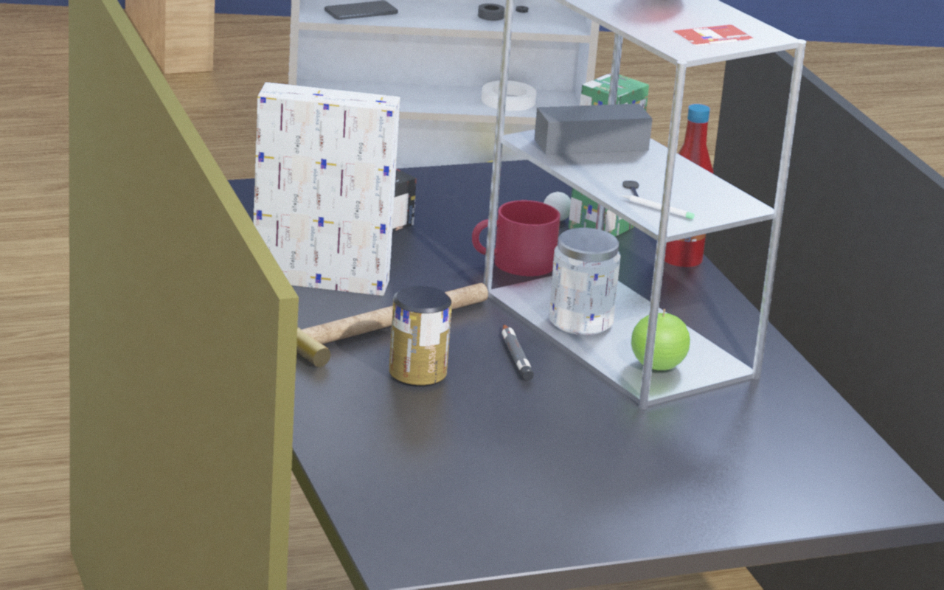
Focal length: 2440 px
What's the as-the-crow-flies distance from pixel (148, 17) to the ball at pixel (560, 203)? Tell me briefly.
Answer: I get 2.53 m.
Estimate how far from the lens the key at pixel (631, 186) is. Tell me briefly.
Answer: Depth: 3.12 m.
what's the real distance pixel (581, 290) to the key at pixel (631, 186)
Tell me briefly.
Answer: I'd say 0.17 m.
